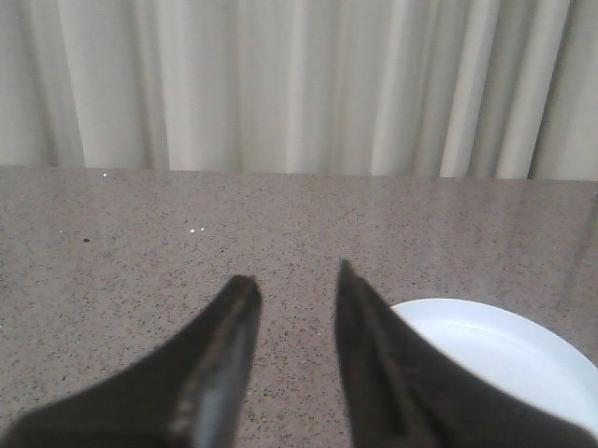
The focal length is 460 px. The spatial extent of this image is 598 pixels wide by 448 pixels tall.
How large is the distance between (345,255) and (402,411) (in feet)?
1.40

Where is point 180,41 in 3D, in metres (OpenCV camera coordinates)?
(-0.159, -0.217, 0.616)

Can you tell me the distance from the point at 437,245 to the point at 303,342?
21.7 cm

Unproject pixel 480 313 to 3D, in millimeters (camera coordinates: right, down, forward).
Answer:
(156, 95, 398)

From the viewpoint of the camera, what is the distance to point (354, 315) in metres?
0.10

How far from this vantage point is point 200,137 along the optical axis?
68.0 cm

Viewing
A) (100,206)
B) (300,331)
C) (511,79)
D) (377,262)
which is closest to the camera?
(300,331)

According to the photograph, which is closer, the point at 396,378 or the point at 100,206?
the point at 396,378

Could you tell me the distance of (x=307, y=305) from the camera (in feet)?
1.38

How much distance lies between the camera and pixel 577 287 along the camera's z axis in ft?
1.48

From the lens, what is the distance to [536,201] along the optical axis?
62.8cm

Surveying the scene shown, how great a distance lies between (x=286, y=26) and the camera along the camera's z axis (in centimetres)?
61.6

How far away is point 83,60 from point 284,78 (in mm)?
275

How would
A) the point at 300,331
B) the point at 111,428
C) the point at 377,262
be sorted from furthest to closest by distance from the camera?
the point at 377,262
the point at 300,331
the point at 111,428

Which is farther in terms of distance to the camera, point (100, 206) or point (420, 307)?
point (100, 206)

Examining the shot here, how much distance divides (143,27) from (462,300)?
1.757 feet

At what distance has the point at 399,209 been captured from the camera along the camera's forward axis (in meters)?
0.60

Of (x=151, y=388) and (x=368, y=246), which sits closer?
(x=151, y=388)

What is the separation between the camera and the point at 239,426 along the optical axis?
0.31 meters

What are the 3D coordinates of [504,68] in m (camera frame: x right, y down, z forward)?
(0.284, -0.187, 0.642)

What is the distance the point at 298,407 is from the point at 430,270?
8.56 inches

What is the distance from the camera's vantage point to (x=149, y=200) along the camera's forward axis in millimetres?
606

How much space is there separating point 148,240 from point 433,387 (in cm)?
48.6
